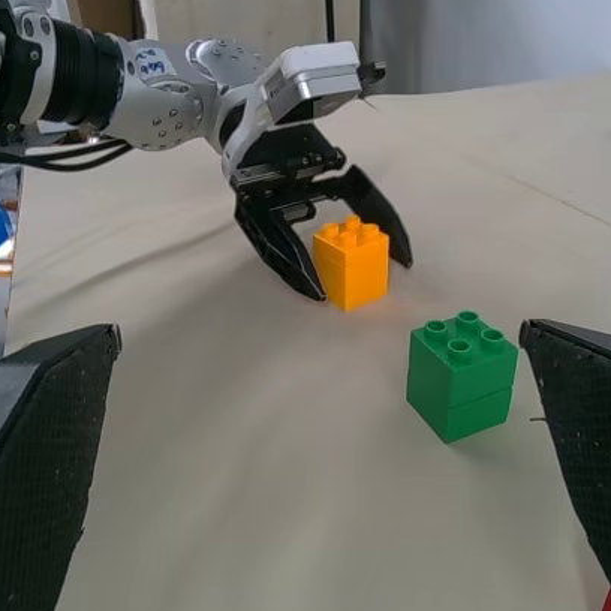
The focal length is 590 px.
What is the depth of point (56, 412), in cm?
7.6
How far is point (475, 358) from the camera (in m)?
0.228
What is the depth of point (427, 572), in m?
0.191
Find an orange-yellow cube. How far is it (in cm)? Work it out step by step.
Position in the image: (352, 258)
Edge pixels: (319, 273), (389, 250)
Size in the image = √((389 − 319)² + (273 − 250)²) = 74 px
Real size ≈ 4.1 cm
Distance from the camera = focal length × real size / size in the image = 590 × 4.1 / 74 = 32.7 cm
